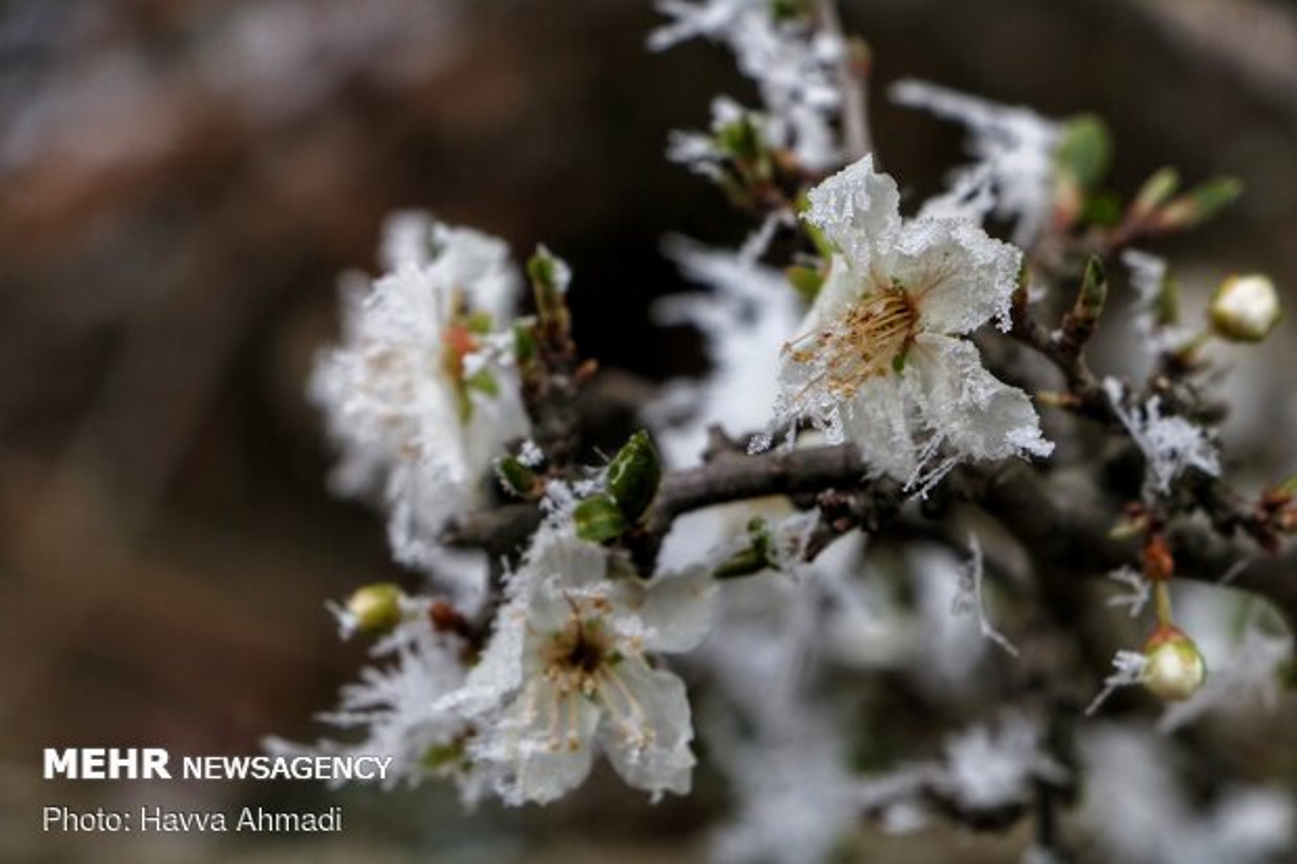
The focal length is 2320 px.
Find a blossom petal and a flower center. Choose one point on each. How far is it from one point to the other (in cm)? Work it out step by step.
Blossom petal: pixel (973, 404), depth ≈ 15.9 cm
Flower center: pixel (862, 339), depth ≈ 16.6 cm
Offset across the image ≈ 0.8 cm
Depth offset = 16.6 - 15.9 = 0.7 cm
Straight-line distance = √(offset across the image² + depth offset²) = √(0.8² + 0.7²) = 1.1 cm
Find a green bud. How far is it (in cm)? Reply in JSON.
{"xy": [634, 475], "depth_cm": 16.8}
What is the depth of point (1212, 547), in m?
0.188
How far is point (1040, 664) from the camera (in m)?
0.229
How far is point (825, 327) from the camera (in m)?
0.167
